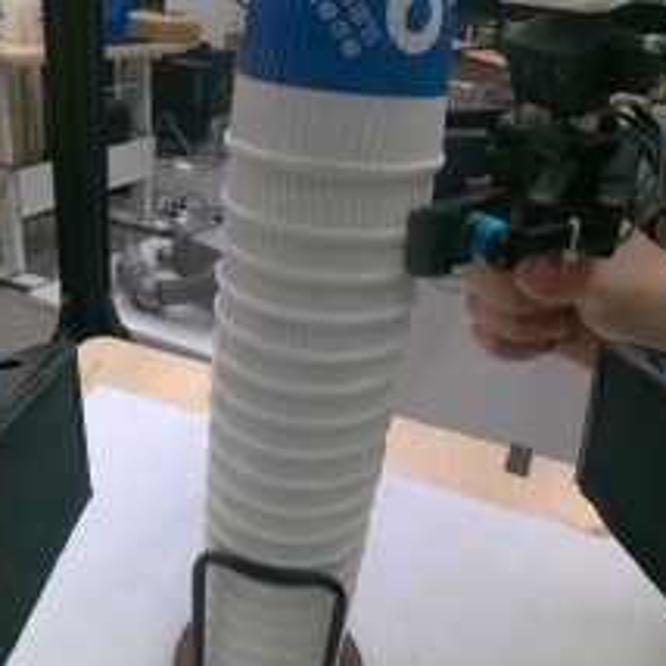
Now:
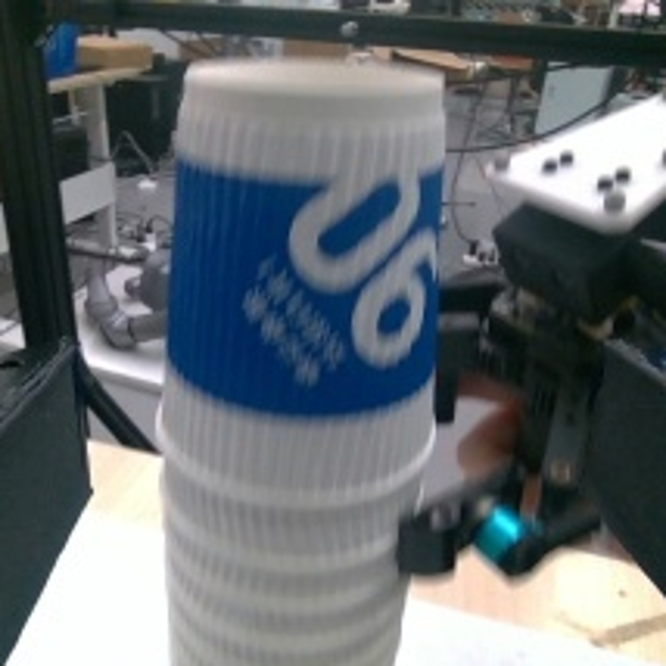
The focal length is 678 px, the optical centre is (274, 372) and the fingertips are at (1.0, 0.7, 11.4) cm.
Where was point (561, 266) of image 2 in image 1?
[556, 56]
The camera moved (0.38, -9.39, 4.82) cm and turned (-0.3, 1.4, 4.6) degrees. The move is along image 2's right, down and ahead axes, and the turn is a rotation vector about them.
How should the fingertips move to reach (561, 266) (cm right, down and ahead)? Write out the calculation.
Match in image 1: (556, 56)
Lens distortion: small
Without the rotation = (556, 56) rotated by (0.3, -1.4, -4.6) degrees = (511, 34)
Disparity in y = 34 - 266 = -232 px
Pixels from centre = 34 - 372 = -338 px
Depth = (focal length * move down - pixels from centre * move ahead) / disparity = (678 * (-9.39) - (-338) * 4.82) / (-232) = (-6366.42 - (-1629.16)) / (-232) = -4737.26 / (-232) = 20.4 cm
Right of the camera = (x - centre x) * depth / focal length = (561 - 274) * 20.4 / 678 = 8.6 cm
Down from the camera = (y - centre y) * depth / focal length = (266 - 372) * 20.4 / 678 = -3.2 cm
From the fingertips = (right, down, depth) - fingertips = (8.6, -3.2, 20.4) - (1.0, 0.7, 11.4) = (7.6, -3.9, 9.0) cm
Is that point where the fingertips would close? no
